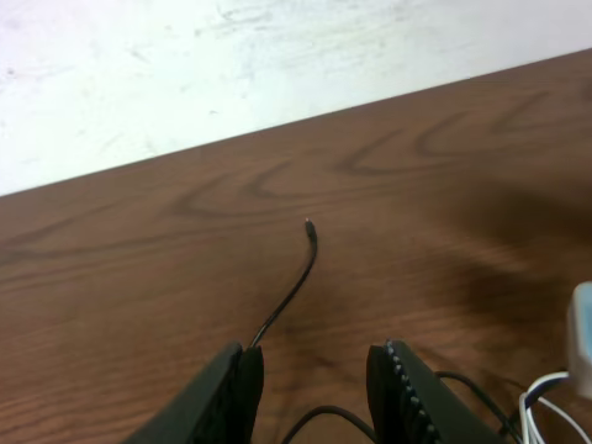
1. In a straight line, how far is the wooden side board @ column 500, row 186 from the fingertips? Answer in cm. No need to be exact.
It's 41 centimetres.
